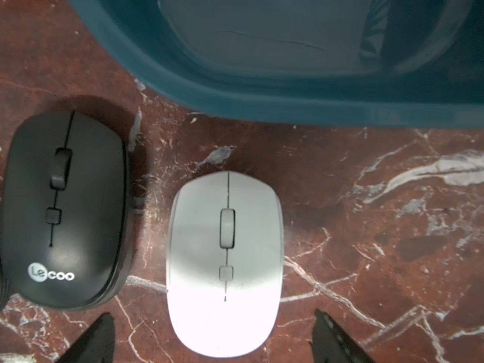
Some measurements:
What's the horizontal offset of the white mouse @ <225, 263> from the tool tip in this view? 0.5 centimeters to the right
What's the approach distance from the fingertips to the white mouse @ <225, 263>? 2.8 centimeters
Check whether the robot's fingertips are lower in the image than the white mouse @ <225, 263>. yes
